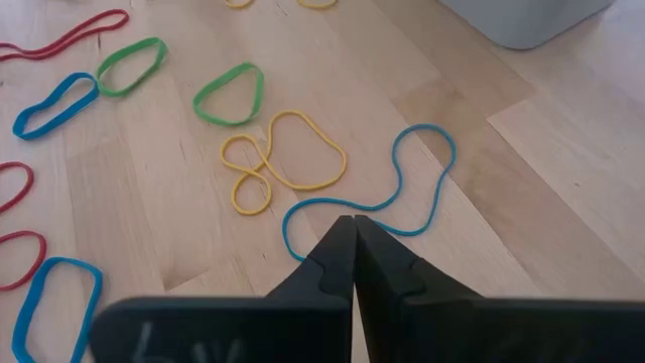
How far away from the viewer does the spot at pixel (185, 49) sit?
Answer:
28.7 cm from the camera.
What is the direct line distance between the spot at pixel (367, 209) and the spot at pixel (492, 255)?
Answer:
Close to 7.5 cm.
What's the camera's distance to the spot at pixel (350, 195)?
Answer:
About 20.8 cm.
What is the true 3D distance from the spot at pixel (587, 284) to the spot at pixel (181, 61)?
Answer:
Close to 32.5 cm.
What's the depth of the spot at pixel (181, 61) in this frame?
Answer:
The depth is 28.1 cm.
